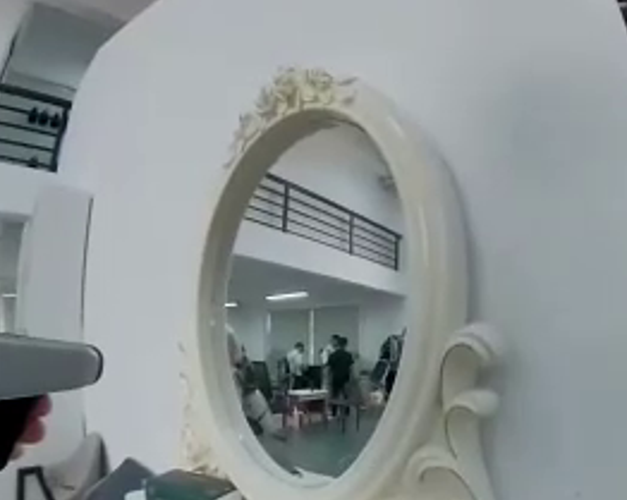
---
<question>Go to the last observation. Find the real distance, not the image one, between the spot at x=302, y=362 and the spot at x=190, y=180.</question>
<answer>0.561 metres</answer>
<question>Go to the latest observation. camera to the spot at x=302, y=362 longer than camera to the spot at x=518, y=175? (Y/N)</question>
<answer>Y</answer>
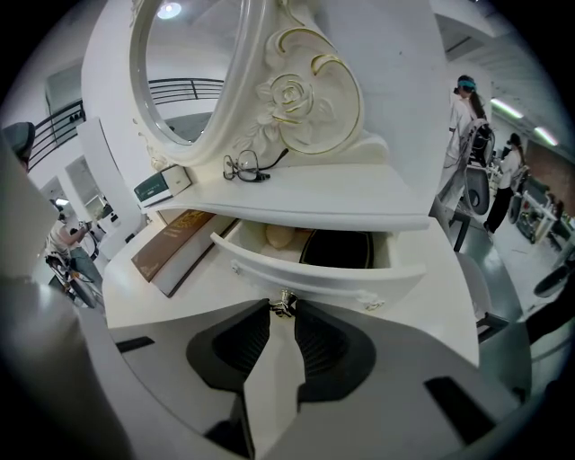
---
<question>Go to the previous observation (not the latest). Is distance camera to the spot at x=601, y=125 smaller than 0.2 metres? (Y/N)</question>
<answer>N</answer>
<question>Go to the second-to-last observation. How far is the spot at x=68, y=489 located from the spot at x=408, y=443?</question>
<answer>1.587 metres</answer>
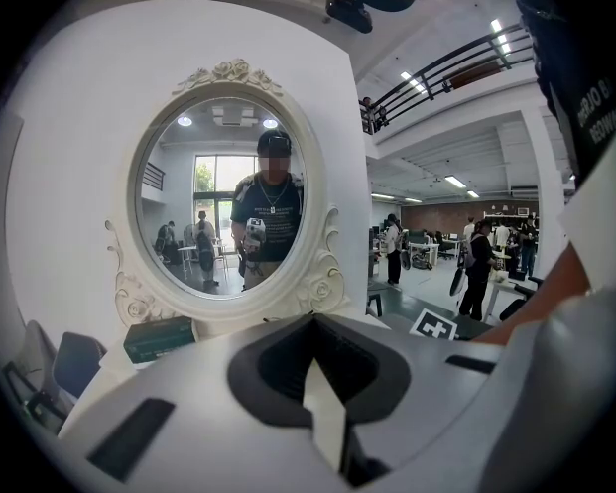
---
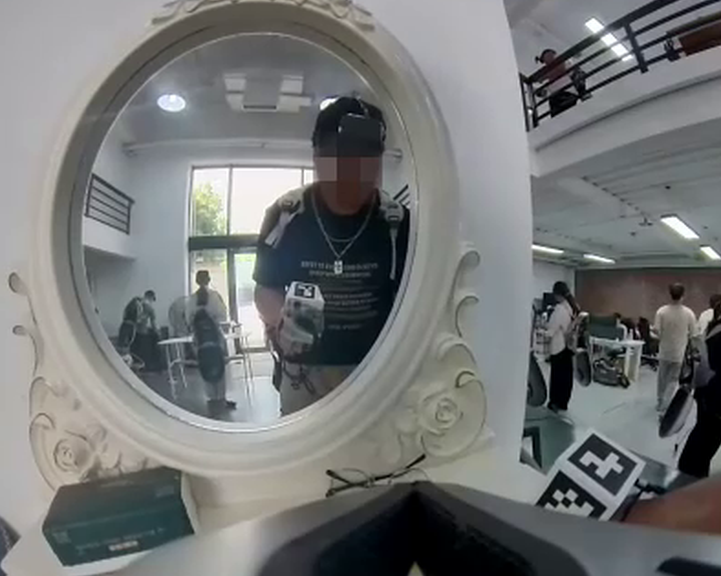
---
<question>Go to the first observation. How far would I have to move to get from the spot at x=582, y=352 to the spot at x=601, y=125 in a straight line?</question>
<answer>0.236 metres</answer>
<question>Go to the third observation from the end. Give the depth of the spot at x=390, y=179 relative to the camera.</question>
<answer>0.116 metres</answer>
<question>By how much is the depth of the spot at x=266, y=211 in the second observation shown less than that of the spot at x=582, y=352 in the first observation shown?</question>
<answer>0.161 metres</answer>
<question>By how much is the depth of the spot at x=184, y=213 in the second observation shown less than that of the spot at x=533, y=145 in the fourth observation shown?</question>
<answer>2.081 metres</answer>
